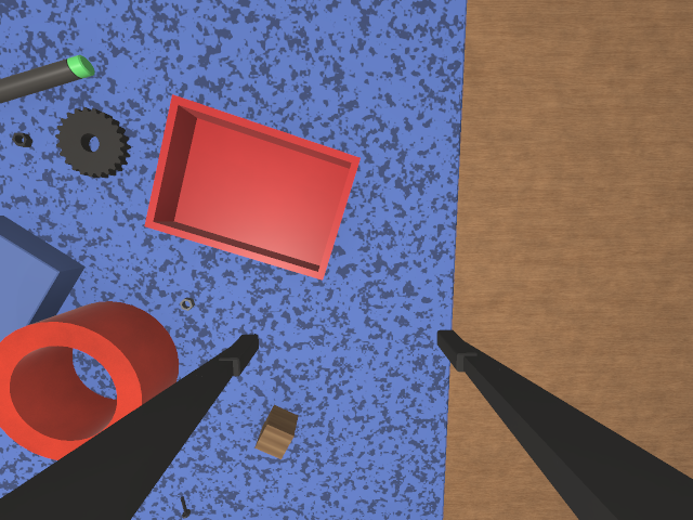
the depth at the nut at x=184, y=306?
Approx. 24.2cm
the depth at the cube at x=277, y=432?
Approx. 23.8cm
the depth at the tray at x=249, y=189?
Approx. 22.9cm
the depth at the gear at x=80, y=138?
Approx. 21.5cm
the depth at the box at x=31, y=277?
Approx. 21.5cm
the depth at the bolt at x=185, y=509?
Approx. 27.2cm
